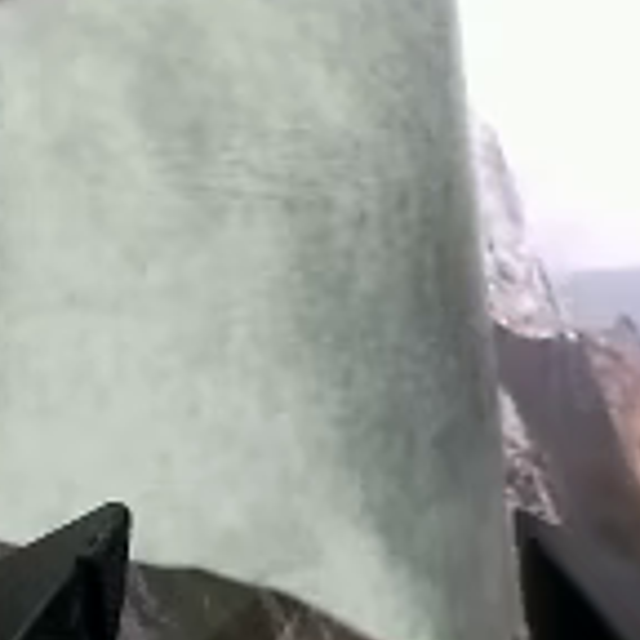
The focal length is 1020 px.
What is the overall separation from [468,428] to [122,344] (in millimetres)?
117

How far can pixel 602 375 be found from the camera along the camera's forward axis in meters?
0.261

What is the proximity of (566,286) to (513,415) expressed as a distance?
0.132 ft

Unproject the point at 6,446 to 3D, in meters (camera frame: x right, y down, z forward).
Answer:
(-0.112, 0.045, 0.360)

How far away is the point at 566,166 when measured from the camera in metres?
0.253

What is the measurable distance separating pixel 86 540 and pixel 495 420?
13.9 centimetres

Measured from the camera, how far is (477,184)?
0.270 metres

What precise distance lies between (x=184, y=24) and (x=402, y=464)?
0.141 m

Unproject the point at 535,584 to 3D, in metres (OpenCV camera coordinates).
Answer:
(0.038, 0.047, 0.179)

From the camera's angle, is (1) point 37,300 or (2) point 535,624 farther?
(1) point 37,300

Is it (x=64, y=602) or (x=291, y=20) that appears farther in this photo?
(x=291, y=20)

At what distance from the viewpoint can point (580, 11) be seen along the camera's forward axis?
0.241 m

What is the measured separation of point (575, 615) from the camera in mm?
160

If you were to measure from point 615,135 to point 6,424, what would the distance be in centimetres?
22.8

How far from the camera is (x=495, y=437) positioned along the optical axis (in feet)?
0.923

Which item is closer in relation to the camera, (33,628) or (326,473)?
(33,628)

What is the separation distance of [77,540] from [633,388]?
0.487ft

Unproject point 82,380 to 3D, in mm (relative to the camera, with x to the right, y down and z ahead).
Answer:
(-79, 20, 337)

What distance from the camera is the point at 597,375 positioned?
26.2 centimetres

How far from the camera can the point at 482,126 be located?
0.867 ft

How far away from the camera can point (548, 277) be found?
26.4cm
